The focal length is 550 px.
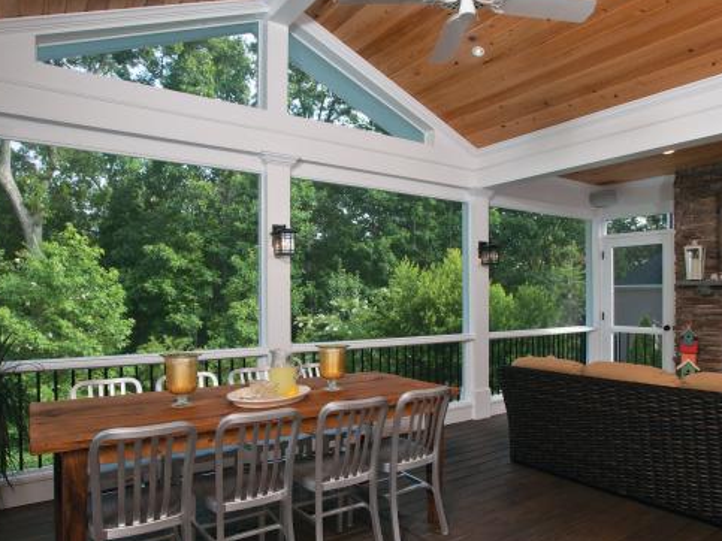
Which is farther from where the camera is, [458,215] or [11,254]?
[458,215]

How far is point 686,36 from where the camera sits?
149 inches

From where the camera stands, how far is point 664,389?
3.39m

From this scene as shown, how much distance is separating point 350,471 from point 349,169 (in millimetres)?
3113

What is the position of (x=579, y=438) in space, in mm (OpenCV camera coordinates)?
(1585, 1218, 3933)

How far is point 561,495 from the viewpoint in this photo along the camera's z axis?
3836 millimetres

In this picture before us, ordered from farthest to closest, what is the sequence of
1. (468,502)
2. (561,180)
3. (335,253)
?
(561,180) > (335,253) > (468,502)

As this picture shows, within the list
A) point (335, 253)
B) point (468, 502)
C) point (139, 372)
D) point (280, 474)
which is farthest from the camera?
point (335, 253)

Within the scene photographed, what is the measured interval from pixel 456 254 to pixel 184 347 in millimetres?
3220

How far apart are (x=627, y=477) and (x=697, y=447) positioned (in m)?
0.59

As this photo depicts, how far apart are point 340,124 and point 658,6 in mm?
2817

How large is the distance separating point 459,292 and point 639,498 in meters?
3.11

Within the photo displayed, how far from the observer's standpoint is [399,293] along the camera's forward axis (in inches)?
239

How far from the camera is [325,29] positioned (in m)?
5.06

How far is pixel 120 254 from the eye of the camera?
4350 millimetres

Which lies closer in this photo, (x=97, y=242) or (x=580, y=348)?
(x=97, y=242)

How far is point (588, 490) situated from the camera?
12.8ft

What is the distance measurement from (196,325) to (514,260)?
163 inches

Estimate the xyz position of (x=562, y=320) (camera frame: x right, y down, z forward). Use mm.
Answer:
(2781, 687, 7443)

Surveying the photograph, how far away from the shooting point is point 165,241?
4.56 meters

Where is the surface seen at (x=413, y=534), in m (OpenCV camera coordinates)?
(0.32, 1.58, 3.32)

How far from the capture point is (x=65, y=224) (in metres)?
4.11

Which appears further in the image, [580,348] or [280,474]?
[580,348]
